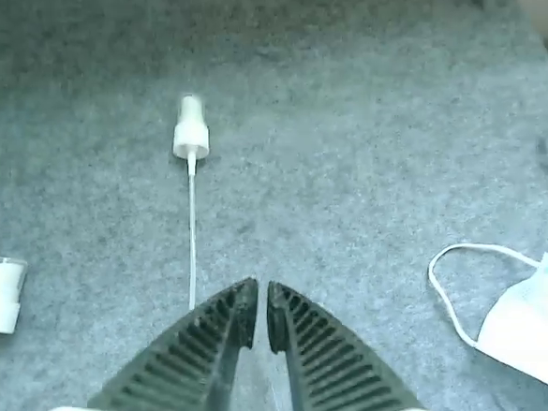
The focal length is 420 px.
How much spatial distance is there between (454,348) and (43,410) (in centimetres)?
25.2

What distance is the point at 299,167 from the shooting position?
29.6 centimetres

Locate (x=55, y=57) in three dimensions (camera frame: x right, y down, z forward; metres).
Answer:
(-0.151, -0.102, 0.303)

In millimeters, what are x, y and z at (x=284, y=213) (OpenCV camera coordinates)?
(7, 6, 286)

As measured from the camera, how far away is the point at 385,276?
0.924 ft

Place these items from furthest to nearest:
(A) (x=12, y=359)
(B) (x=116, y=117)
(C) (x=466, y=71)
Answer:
(C) (x=466, y=71) > (B) (x=116, y=117) > (A) (x=12, y=359)

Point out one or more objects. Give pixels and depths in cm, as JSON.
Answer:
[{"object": "white face mask", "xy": [535, 319], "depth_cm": 27.8}]

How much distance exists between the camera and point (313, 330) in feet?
0.345

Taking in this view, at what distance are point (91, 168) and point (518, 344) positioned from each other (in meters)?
0.302

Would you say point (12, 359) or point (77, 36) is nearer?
point (12, 359)

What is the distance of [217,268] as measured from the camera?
272 mm

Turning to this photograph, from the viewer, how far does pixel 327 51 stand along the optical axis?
325 mm

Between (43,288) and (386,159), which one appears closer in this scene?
(43,288)

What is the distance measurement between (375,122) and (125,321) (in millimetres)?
217

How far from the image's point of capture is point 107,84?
0.985 feet

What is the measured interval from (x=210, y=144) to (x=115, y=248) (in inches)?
3.61

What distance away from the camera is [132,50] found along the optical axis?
309 mm

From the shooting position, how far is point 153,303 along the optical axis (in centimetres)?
26.3
